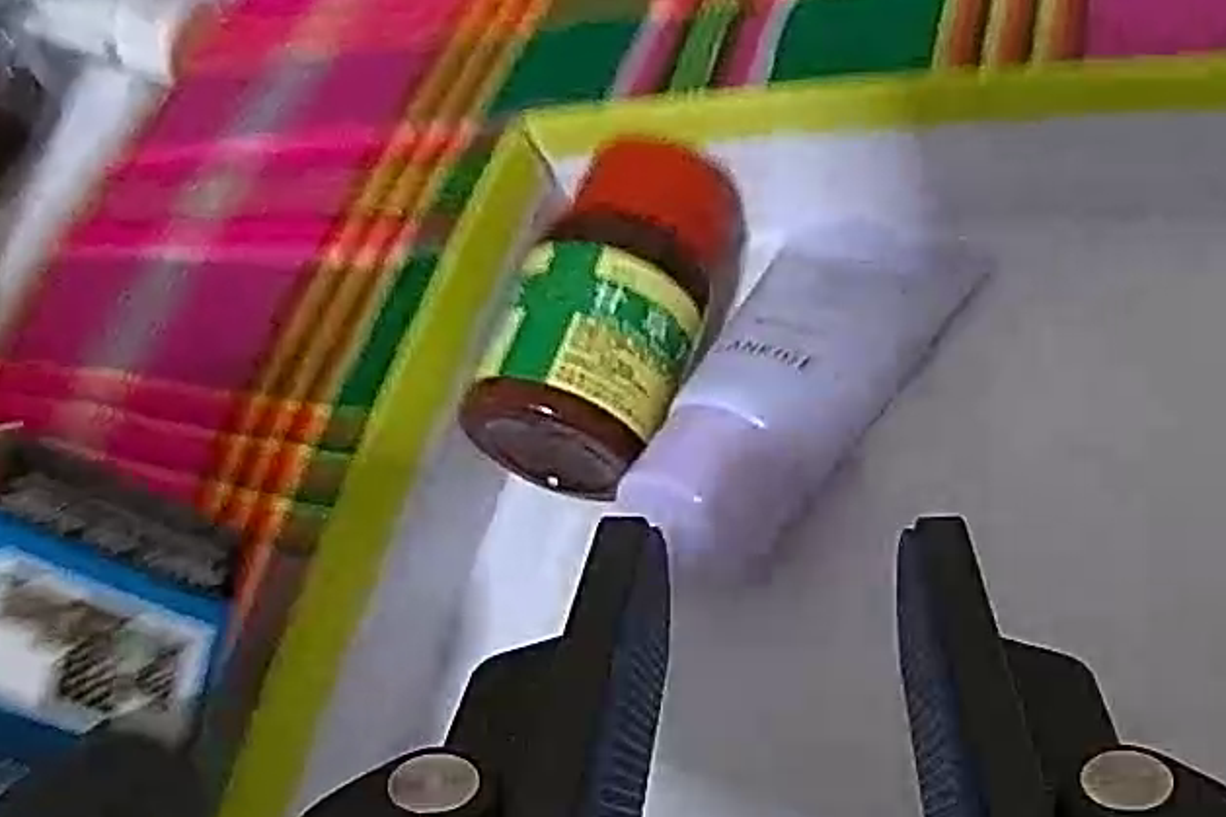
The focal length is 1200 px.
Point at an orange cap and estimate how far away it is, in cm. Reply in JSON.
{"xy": [679, 190], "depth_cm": 19.9}
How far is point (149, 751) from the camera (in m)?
0.113
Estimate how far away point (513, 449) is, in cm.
18.4
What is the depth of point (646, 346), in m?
0.182
